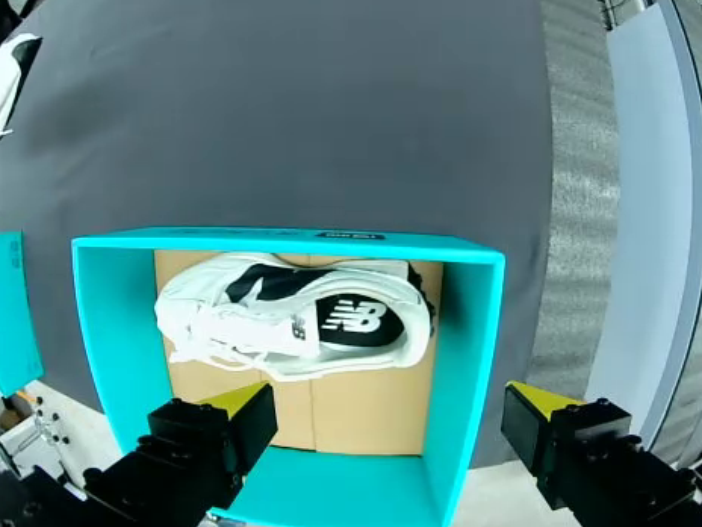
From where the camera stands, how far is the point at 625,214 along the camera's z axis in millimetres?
393

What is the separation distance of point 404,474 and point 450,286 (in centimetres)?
24.6

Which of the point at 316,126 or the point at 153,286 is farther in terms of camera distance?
the point at 153,286

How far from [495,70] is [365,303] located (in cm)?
30.7

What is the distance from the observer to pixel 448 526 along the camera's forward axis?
0.241m

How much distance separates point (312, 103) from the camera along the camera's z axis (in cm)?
32.0

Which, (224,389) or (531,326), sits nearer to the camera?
(531,326)

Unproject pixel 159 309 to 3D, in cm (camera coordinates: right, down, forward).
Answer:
(-21.2, 4.9, 30.4)

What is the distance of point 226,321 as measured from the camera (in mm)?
268

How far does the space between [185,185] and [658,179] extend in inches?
28.14

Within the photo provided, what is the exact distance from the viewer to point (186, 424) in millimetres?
67

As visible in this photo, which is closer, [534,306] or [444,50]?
[444,50]

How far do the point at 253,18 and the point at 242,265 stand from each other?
0.311 m

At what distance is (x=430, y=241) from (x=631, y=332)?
614 mm

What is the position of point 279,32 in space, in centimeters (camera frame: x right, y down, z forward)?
(-9.7, -27.7, 30.8)

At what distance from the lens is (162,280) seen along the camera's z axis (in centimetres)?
35.6

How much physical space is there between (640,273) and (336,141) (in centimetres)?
61.5

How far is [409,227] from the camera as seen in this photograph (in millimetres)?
334

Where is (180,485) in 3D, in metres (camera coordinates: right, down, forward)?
(-0.038, 0.045, 0.048)

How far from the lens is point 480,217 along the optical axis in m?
0.328

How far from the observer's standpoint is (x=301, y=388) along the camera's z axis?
36.4cm
